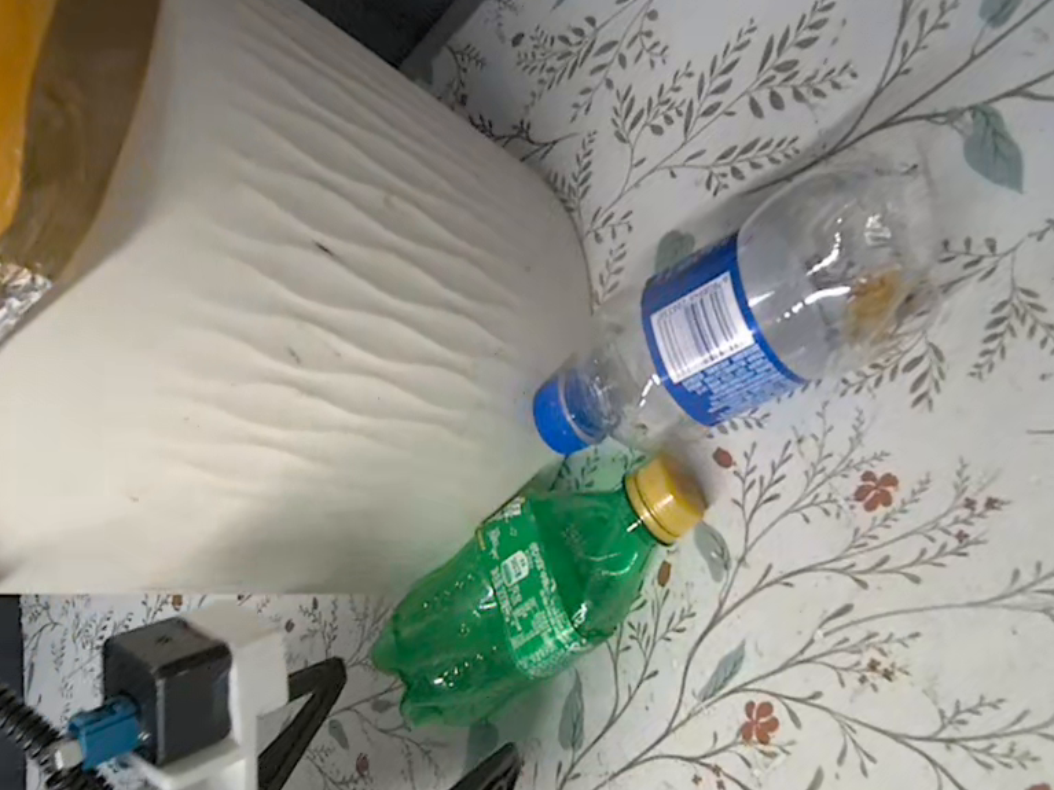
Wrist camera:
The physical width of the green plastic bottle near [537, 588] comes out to 6.9 centimetres.
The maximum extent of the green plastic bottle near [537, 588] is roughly 15.2 centimetres.
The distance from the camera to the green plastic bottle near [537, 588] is 37.4 centimetres.
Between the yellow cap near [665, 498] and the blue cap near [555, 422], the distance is 5.6 centimetres.
